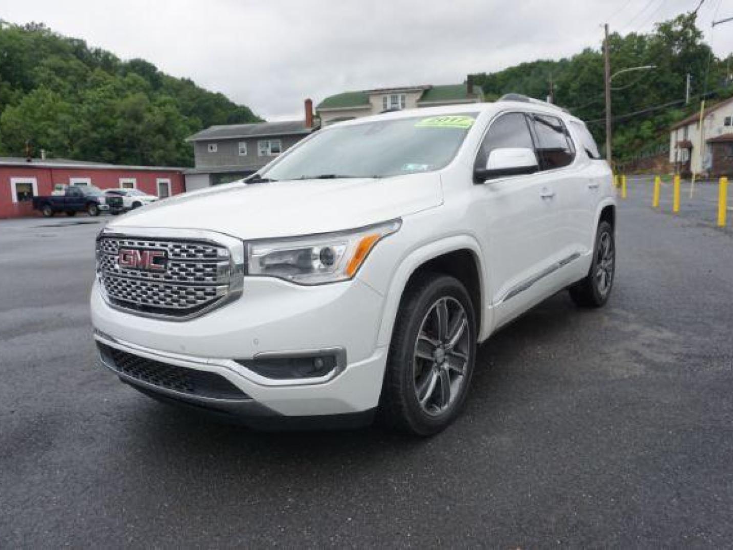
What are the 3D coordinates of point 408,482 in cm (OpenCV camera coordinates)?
(20, 96, 262)

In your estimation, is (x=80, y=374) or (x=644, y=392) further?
(x=80, y=374)

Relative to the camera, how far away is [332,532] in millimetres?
2283

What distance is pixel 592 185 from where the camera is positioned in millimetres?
5083

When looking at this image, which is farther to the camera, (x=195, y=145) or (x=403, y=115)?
(x=195, y=145)

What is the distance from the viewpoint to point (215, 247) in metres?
2.45

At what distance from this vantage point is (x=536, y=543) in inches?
85.8

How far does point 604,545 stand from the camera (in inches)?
84.4

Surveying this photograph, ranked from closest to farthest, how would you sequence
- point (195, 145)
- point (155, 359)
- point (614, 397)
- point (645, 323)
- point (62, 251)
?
1. point (155, 359)
2. point (614, 397)
3. point (645, 323)
4. point (62, 251)
5. point (195, 145)

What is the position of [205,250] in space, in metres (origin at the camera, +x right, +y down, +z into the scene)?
(-0.70, -0.11, 2.47)

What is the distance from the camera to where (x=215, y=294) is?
2459 mm

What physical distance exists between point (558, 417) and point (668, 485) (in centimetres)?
76

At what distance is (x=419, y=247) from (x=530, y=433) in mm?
1207

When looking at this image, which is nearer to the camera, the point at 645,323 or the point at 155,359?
the point at 155,359

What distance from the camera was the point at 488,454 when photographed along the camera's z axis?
2.83m

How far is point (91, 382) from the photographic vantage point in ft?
13.4

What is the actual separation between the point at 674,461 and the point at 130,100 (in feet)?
212

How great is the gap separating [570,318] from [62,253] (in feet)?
37.1

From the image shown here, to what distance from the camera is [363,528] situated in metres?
2.30

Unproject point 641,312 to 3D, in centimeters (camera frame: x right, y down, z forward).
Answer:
(263, 36, 537)

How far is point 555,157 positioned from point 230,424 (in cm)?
336

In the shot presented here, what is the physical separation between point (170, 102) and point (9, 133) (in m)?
19.3

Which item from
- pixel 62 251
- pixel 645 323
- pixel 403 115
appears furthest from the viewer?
pixel 62 251
